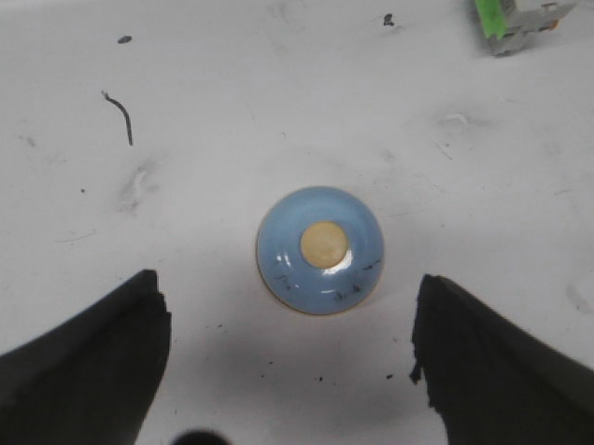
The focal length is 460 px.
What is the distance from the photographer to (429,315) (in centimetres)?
11.1

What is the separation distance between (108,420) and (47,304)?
6.35 inches

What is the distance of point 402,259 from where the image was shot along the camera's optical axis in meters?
0.234

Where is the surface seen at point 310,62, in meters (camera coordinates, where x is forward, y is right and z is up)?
(0.250, 0.008, 0.088)

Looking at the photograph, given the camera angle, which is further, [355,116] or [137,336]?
[355,116]

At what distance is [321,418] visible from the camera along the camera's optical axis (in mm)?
220

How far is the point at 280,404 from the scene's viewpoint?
221 mm

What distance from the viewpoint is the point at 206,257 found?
0.232 meters

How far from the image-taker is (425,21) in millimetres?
256

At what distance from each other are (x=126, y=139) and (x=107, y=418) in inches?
7.11

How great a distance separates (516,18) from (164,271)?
0.207m

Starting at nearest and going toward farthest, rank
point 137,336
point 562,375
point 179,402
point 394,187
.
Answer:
point 562,375
point 137,336
point 179,402
point 394,187

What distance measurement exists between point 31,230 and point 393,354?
190mm

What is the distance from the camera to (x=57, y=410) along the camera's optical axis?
0.238 feet

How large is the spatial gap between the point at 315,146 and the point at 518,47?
0.398 feet

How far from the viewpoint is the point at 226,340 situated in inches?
8.87

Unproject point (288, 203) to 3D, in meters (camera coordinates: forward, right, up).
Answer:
(0.208, -0.004, 0.009)

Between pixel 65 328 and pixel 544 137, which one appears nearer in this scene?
pixel 65 328

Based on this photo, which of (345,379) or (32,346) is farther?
(345,379)

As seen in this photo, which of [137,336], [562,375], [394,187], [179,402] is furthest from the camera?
[394,187]

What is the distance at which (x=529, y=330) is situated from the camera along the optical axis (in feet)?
0.752

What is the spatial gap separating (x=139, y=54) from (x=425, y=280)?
0.208 metres

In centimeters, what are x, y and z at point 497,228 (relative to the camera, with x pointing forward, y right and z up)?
(23.7, 10.3, -0.3)
